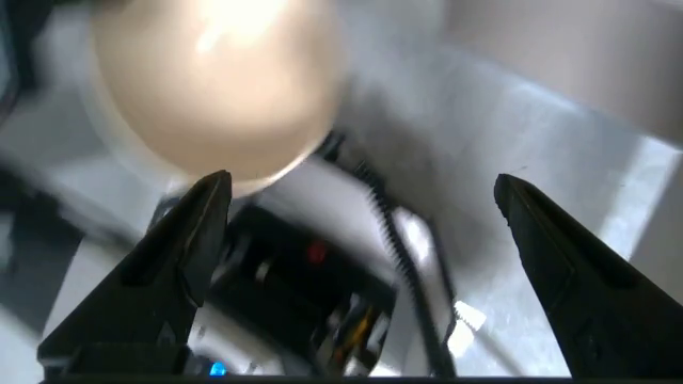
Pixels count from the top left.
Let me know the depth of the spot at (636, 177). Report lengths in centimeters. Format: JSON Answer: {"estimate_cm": 60.6}
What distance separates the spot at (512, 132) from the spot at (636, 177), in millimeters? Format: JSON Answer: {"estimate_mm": 217}
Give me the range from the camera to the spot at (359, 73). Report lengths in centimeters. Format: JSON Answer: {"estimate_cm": 71.0}
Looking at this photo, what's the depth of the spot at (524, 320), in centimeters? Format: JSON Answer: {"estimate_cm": 68.7}
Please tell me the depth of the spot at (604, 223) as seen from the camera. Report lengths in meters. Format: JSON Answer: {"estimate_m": 0.629}
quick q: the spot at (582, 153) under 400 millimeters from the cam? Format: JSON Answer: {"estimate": false}
